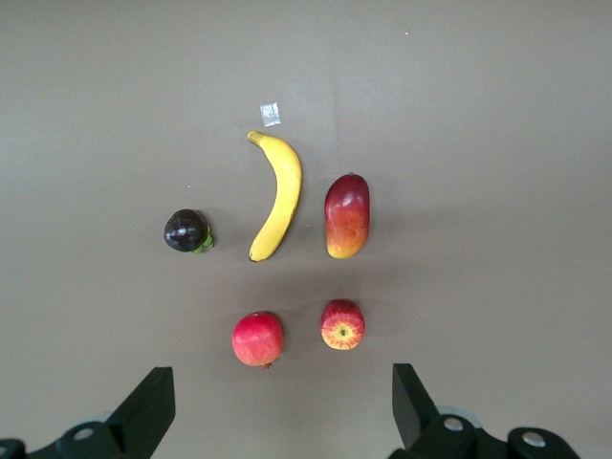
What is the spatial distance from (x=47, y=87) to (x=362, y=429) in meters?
0.74

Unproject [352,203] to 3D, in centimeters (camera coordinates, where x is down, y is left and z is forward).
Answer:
(-4.1, -5.8, 49.7)

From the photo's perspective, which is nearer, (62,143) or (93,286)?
(62,143)

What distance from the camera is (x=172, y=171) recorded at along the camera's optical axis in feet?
1.82

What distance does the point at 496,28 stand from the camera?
49.0cm

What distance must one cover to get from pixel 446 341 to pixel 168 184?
0.50 metres

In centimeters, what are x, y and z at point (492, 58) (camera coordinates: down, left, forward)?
(-23.7, -25.0, 49.8)

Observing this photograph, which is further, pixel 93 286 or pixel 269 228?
pixel 93 286

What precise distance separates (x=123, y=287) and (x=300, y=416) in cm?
37.1

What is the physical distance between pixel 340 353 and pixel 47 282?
19.63 inches

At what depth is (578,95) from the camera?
50.2cm

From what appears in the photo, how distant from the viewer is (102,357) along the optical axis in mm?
634

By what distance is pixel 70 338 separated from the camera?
2.063ft

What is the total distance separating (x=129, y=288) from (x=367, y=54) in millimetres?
512

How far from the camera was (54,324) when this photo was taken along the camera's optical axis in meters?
0.62

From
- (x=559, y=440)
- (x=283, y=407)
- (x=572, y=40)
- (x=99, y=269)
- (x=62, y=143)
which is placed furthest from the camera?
(x=283, y=407)

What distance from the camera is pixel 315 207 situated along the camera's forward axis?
55.8 centimetres

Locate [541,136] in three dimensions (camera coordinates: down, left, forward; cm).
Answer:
(-13.7, -32.7, 51.7)

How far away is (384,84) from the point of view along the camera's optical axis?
51.4 cm

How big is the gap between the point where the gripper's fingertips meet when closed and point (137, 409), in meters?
0.07

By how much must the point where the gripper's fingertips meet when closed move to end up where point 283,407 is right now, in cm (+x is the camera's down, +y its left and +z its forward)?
(23.9, 3.4, 47.4)

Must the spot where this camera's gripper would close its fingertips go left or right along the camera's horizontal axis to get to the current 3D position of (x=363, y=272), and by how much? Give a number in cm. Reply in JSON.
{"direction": "right", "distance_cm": 9.5}

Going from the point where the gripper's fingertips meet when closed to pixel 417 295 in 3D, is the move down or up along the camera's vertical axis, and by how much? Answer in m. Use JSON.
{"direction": "down", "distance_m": 0.035}

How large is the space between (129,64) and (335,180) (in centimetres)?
33.7

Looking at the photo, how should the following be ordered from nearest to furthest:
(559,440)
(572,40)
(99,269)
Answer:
(559,440) → (572,40) → (99,269)

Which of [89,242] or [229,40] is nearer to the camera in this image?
[229,40]

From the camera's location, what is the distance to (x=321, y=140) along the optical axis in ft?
1.76
